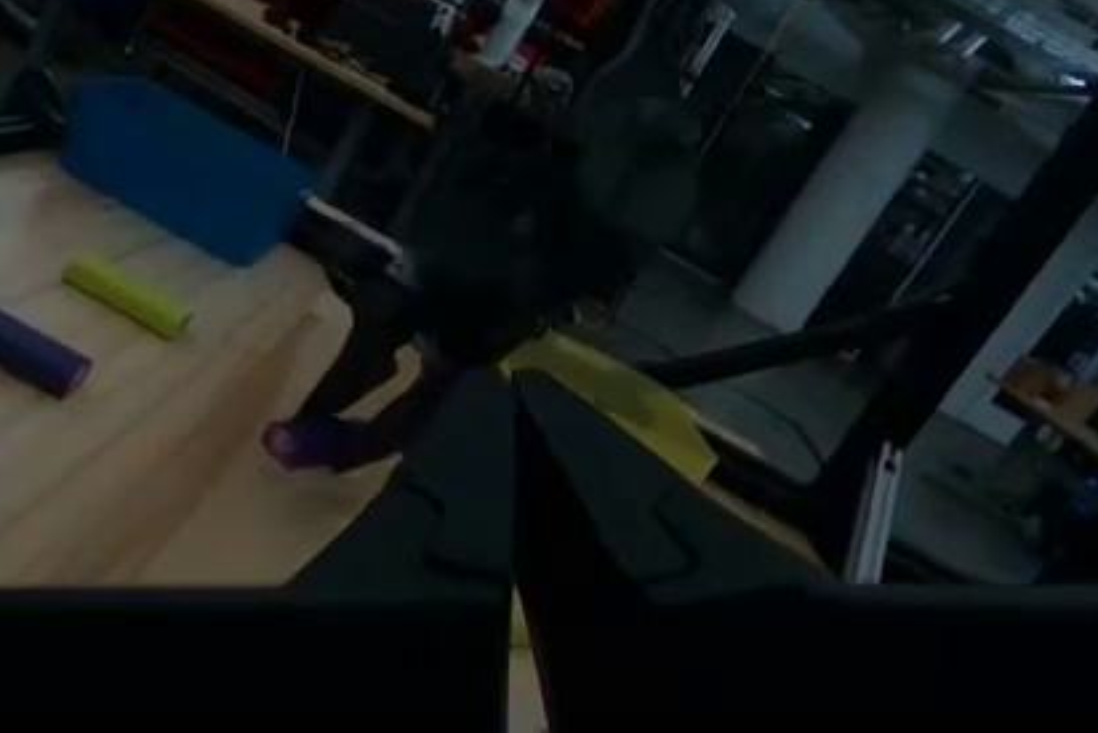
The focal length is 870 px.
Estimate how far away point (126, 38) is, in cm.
393.9
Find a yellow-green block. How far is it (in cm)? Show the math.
Pixel: (94, 278)
Edge pixels: (71, 264), (185, 327)
Size in the image = √((185 - 71)² + (327 - 264)²) = 130 px
Actual size ≈ 7.9 cm
Distance from the camera = focal length · actual size / size in the image = 870 · 7.9 / 130 = 52.9 cm
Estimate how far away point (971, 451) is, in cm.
477.3
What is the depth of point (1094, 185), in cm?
65.9
